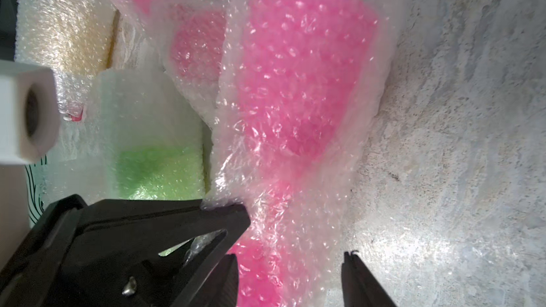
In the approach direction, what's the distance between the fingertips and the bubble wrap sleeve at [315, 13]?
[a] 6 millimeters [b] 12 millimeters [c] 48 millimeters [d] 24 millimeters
[c]
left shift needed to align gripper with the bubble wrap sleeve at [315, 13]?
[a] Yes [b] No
[b]
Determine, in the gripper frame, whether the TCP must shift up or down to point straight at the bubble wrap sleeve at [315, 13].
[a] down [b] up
[b]
